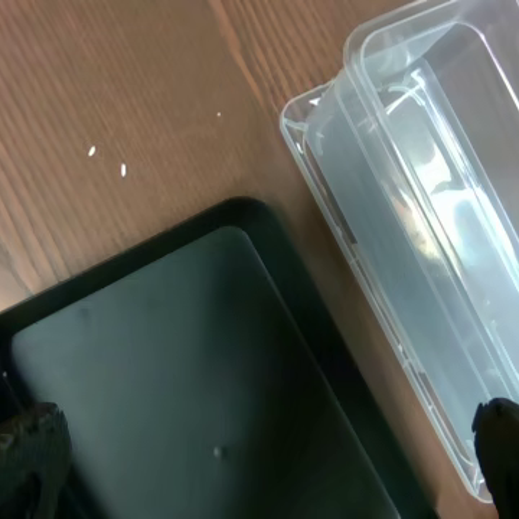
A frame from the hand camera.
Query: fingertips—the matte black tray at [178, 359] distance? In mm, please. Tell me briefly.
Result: roughly 205 millimetres
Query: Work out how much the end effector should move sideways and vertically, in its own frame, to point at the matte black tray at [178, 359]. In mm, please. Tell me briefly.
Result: Move 56 millimetres left and 111 millimetres down.
